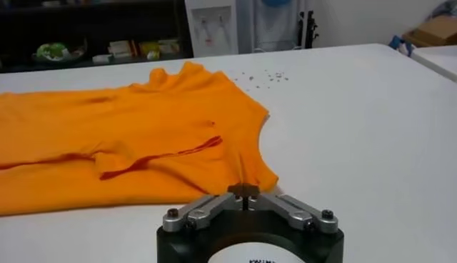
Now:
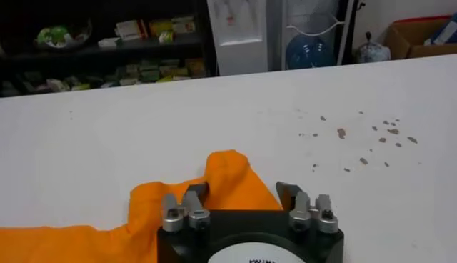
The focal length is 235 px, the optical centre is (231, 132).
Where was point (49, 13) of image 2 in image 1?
[49, 32]
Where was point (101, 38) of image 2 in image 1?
[95, 54]
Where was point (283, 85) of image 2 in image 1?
[226, 61]
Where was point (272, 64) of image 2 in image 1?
hidden
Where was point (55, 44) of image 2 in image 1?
[52, 58]
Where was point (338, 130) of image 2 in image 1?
[250, 77]
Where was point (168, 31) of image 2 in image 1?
[155, 50]
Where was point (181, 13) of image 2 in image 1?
[168, 37]
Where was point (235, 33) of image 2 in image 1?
[213, 53]
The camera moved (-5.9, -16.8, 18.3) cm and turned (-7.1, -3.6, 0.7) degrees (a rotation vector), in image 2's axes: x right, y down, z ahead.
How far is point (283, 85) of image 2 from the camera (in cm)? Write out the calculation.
Match in image 1: (226, 61)
Lens distortion: small
With the camera's turn undone = (226, 61) rotated by (7.1, 3.6, -0.7) degrees = (240, 28)
Shift in y = 28 - 85 = -57 px
Pixels from centre = 28 - 132 = -104 px
Depth = (focal length * move down - pixels from centre * move ahead) / shift = (235 * (-16.8) - (-104) * 18.3) / (-57) = (-3948 - (-1903.2)) / (-57) = -2044.8 / (-57) = 35.9 cm
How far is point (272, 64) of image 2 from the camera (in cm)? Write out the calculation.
Match in image 1: hidden, so can't triangulate
Depth ~ 172.2 cm
